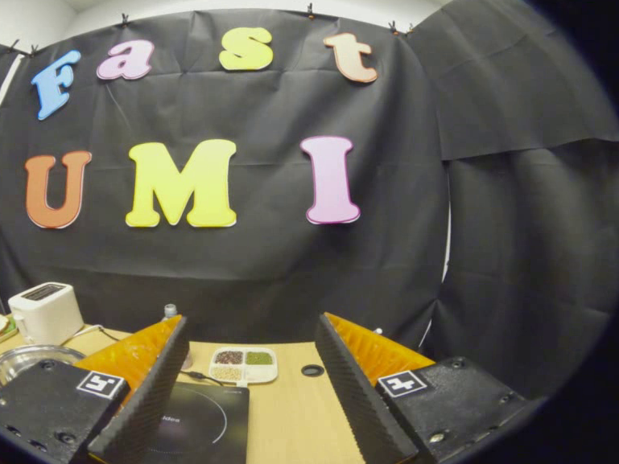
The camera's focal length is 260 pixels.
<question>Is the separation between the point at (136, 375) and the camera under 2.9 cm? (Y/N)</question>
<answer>N</answer>
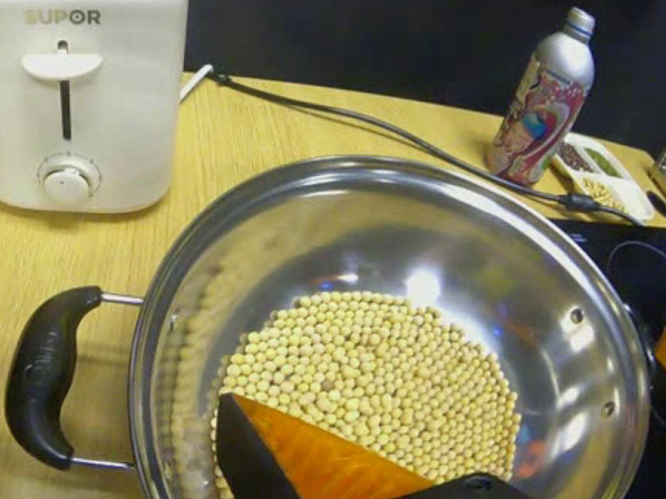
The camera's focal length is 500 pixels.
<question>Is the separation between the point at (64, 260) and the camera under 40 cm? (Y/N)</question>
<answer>Y</answer>
